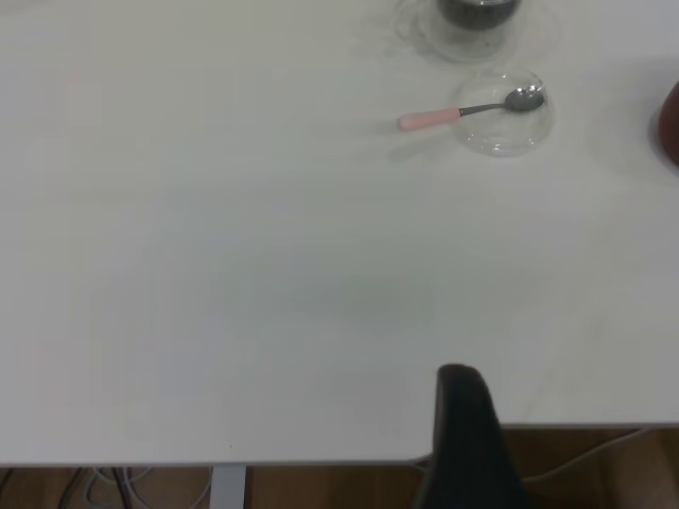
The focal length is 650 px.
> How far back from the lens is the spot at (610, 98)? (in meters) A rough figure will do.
I'd estimate 0.57 m.
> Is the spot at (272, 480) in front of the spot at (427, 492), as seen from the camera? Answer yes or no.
No.
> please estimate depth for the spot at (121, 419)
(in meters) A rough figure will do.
About 0.47 m.
